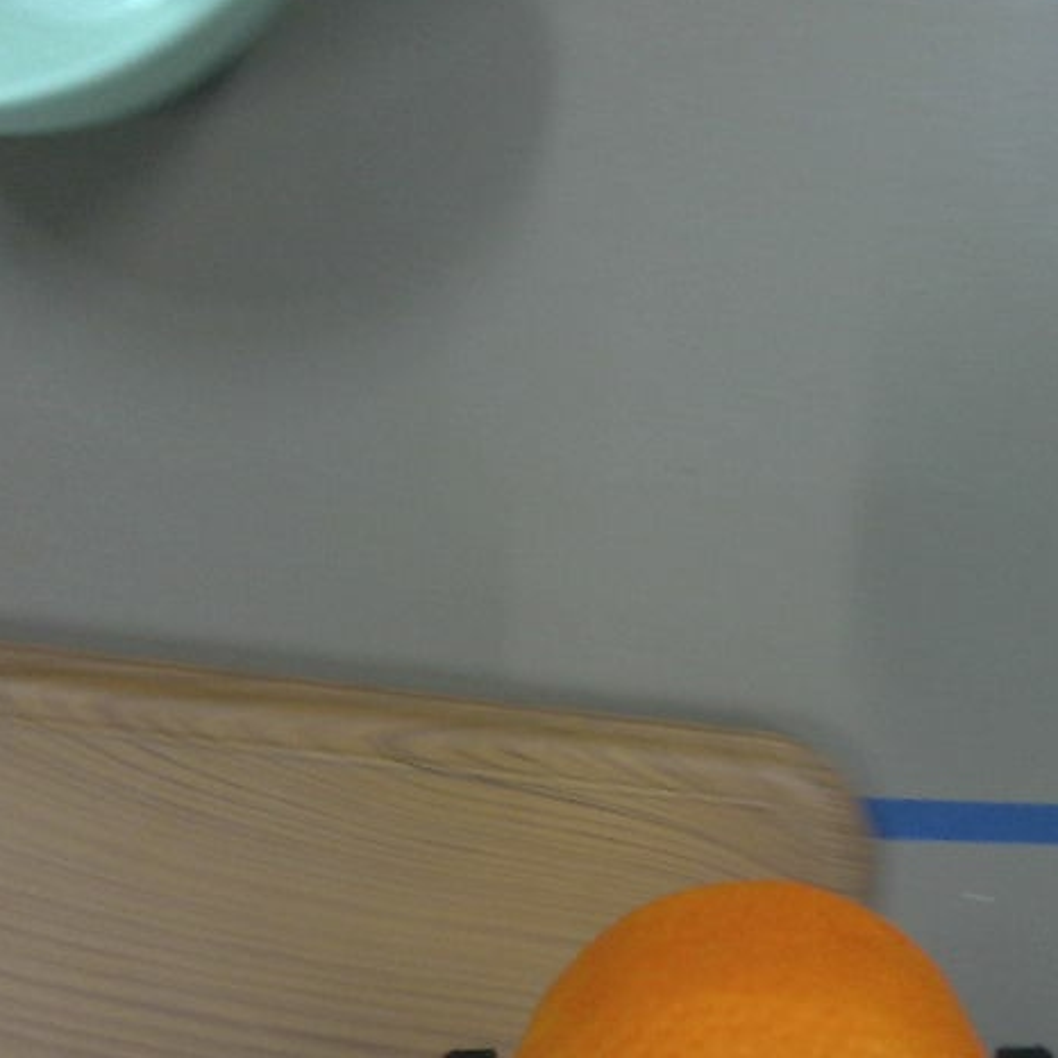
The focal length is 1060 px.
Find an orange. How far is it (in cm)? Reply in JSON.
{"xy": [750, 968], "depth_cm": 13.6}
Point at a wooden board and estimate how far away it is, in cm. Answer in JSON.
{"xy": [200, 863], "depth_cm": 22.9}
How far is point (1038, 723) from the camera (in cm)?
26.0
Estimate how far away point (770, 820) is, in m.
0.248
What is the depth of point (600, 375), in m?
0.251
